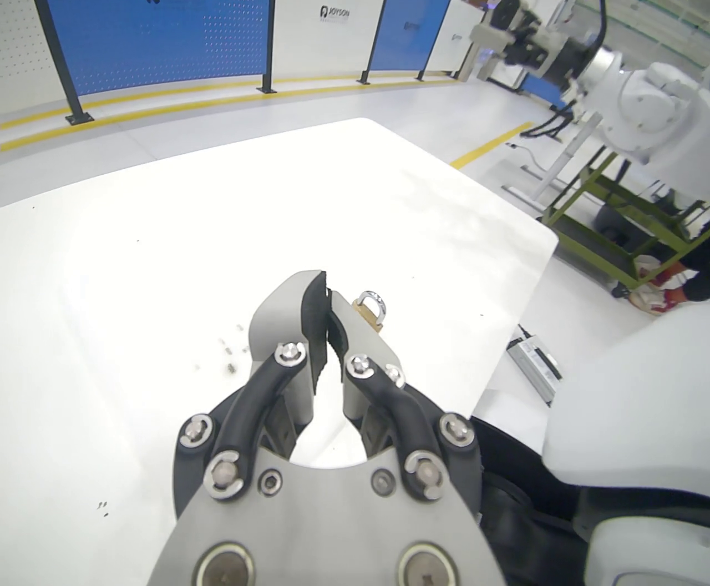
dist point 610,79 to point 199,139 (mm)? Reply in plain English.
It comes to 1854 millimeters.
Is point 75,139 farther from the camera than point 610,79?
Yes.
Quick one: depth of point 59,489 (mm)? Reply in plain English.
Around 177 millimeters.
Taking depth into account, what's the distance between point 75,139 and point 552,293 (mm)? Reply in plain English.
That's roughly 2769 millimeters.
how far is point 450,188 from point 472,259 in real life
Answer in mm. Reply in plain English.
~224 millimeters
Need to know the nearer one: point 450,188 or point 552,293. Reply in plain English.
Point 450,188, by the look of it.
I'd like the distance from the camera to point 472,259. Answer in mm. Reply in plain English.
Close to 454 millimeters.
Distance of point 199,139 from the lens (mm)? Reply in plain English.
Maybe 1558 millimeters.
